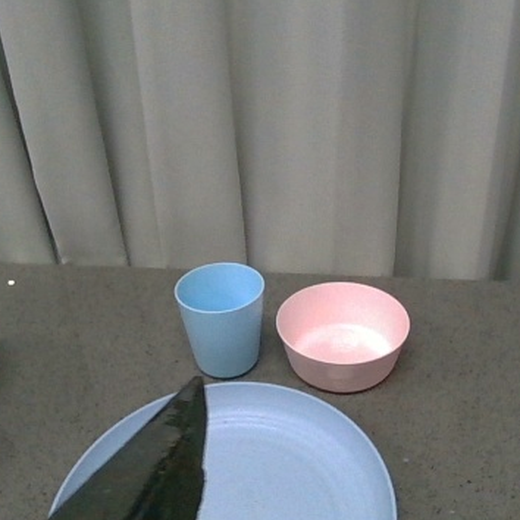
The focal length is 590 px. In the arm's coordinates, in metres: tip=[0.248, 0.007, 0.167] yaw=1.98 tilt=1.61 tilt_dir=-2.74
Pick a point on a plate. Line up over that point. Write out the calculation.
Plate: at (298, 516)
Spot straight below the gripper: below the image
Offset right in the image ~ -0.022 m
Offset up in the image ~ 0.194 m
Image right, in the arm's axes = (cos(yaw), sin(yaw)) = (cos(1.98), sin(1.98)) = (-0.398, 0.917)
Image up, in the arm's axes = (-sin(yaw), cos(yaw)) = (-0.917, -0.398)
Move = offset right * image right + offset up * image up = -0.022 * (-0.398, 0.917) + 0.194 * (-0.917, -0.398) = (-0.169, -0.097) m
Goal = tip + move = (0.248, 0.007) + (-0.169, -0.097) = (0.079, -0.090) m
Distance to move = sqrt((-0.169)**2 + (-0.097)**2) = 0.195 m
Already lined up (within 0.02 m)? 0.195 >= 0.02, so no
